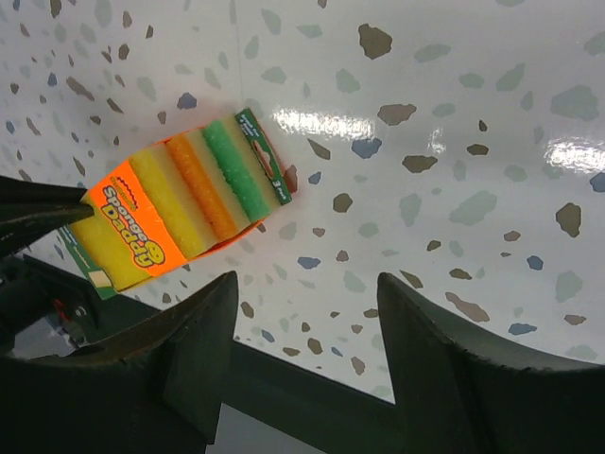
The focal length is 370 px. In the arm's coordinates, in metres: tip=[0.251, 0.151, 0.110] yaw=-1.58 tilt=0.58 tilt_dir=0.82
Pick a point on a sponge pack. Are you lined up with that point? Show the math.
Sponge pack: pixel (194, 191)
Where the gripper would land: (380, 190)
Error right in the picture ≈ -0.100 m
Error up in the picture ≈ 0.002 m
Picture right, in the arm's axes = (cos(yaw), sin(yaw)) = (cos(-1.58), sin(-1.58)) = (-0.009, -1.000)
Picture up, in the arm's axes = (-sin(yaw), cos(yaw)) = (1.000, -0.009)
Move = error right × picture right + error up × picture up = -0.100 × (-0.009, -1.000) + 0.002 × (1.000, -0.009) = (0.003, 0.100) m
Goal = tip + move = (0.251, 0.151) + (0.003, 0.100) = (0.254, 0.251) m
Length of the move = √(0.003² + 0.100²) = 0.100 m
Lined up (within 0.02 m)? 0.100 ≥ 0.02, so no
